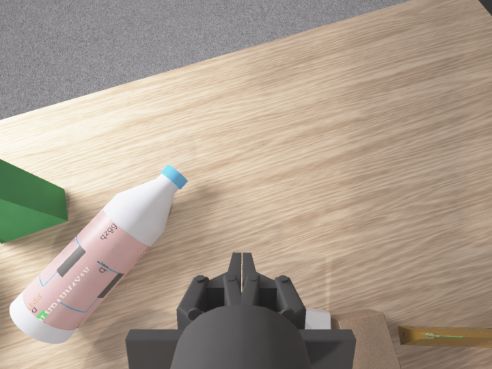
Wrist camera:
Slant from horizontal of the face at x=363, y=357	0 deg
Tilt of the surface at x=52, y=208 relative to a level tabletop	90 deg
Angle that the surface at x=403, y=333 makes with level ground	90 deg
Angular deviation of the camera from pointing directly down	20 deg
